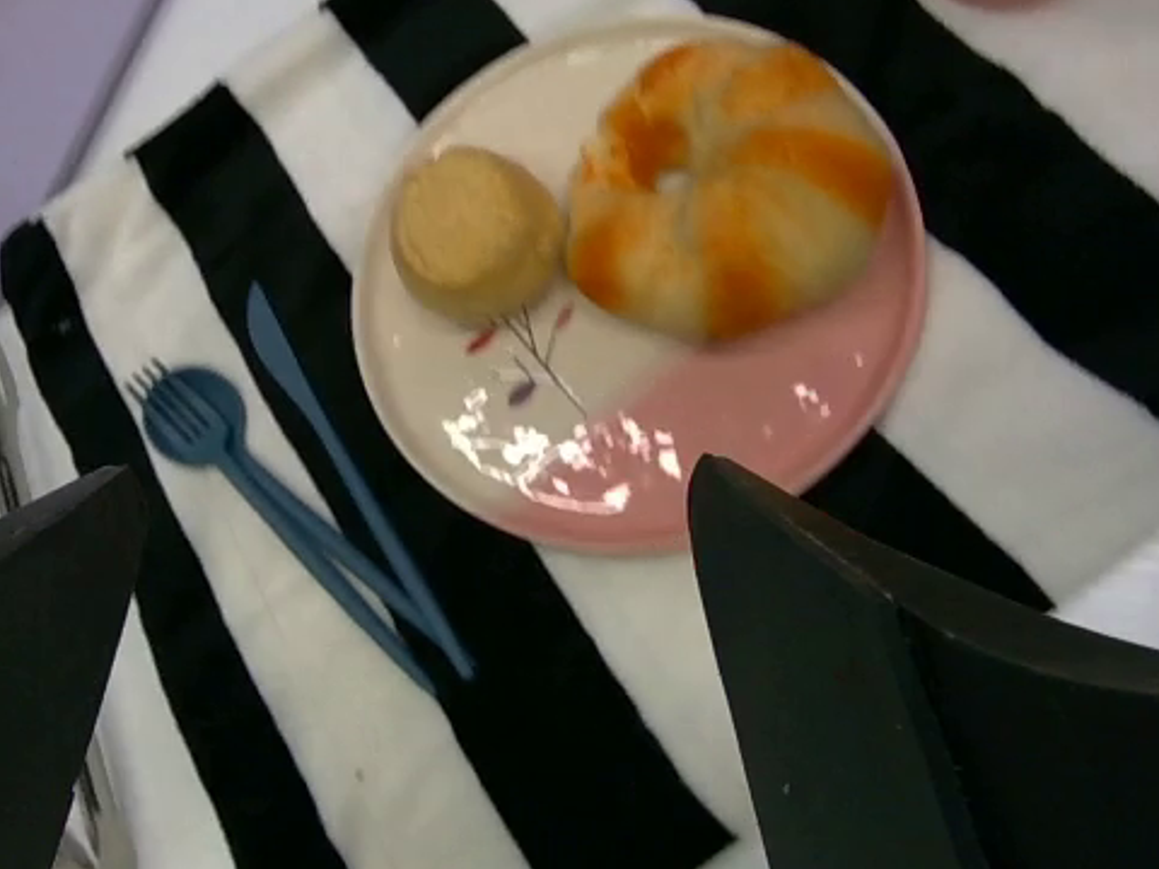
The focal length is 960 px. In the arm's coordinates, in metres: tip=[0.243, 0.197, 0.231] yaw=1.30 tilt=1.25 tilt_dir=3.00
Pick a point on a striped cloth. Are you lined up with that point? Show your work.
Striped cloth: pixel (534, 802)
Going straight down, the gripper lands at: (649, 606)
Gap right in the image ≈ -0.043 m
Gap up in the image ≈ -0.063 m
Image right, in the arm's axes = (cos(yaw), sin(yaw)) = (cos(1.30), sin(1.30)) = (0.267, 0.964)
Image up, in the arm's axes = (-sin(yaw), cos(yaw)) = (-0.964, 0.267)
Move = gap right × image right + gap up × image up = -0.043 × (0.267, 0.964) + (-0.063) × (-0.964, 0.267) = (0.049, -0.058) m
Goal = tip + move = (0.243, 0.197) + (0.049, -0.058) = (0.292, 0.139) m
Length of the move = √(0.049² + (-0.058)²) = 0.076 m
Lined up (within 0.02 m)? 0.076 ≥ 0.02, so no
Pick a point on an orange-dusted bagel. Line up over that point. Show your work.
Orange-dusted bagel: pixel (766, 225)
Going straight down, the gripper lands at: (649, 606)
Gap right in the image ≈ 0.055 m
Gap up in the image ≈ 0.105 m
Image right, in the arm's axes = (cos(yaw), sin(yaw)) = (cos(1.30), sin(1.30)) = (0.267, 0.964)
Image up, in the arm's axes = (-sin(yaw), cos(yaw)) = (-0.964, 0.267)
Move = gap right × image right + gap up × image up = 0.055 × (0.267, 0.964) + 0.105 × (-0.964, 0.267) = (-0.087, 0.081) m
Goal = tip + move = (0.243, 0.197) + (-0.087, 0.081) = (0.156, 0.278) m
Length of the move = √((-0.087)² + 0.081²) = 0.119 m
Lined up to begin with (within 0.02 m)? 0.119 ≥ 0.02, so no
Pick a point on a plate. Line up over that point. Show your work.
Plate: pixel (563, 423)
Going straight down, the gripper lands at: (649, 606)
Gap right in the image ≈ -0.023 m
Gap up in the image ≈ 0.064 m
Image right, in the arm's axes = (cos(yaw), sin(yaw)) = (cos(1.30), sin(1.30)) = (0.267, 0.964)
Image up, in the arm's axes = (-sin(yaw), cos(yaw)) = (-0.964, 0.267)
Move = gap right × image right + gap up × image up = -0.023 × (0.267, 0.964) + 0.064 × (-0.964, 0.267) = (-0.068, -0.005) m
Goal = tip + move = (0.243, 0.197) + (-0.068, -0.005) = (0.175, 0.192) m
Length of the move = √((-0.068)² + (-0.005)²) = 0.068 m
Lined up to begin with (within 0.02 m)? 0.068 ≥ 0.02, so no
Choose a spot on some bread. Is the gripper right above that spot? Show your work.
Bread: pixel (476, 235)
Going straight down, the gripper lands at: (649, 606)
Gap right in the image ≈ -0.041 m
Gap up in the image ≈ 0.125 m
Image right, in the arm's axes = (cos(yaw), sin(yaw)) = (cos(1.30), sin(1.30)) = (0.267, 0.964)
Image up, in the arm's axes = (-sin(yaw), cos(yaw)) = (-0.964, 0.267)
Move = gap right × image right + gap up × image up = -0.041 × (0.267, 0.964) + 0.125 × (-0.964, 0.267) = (-0.131, -0.006) m
Goal = tip + move = (0.243, 0.197) + (-0.131, -0.006) = (0.112, 0.191) m
Length of the move = √((-0.131)² + (-0.006)²) = 0.131 m
Lined up (within 0.02 m)? 0.131 ≥ 0.02, so no
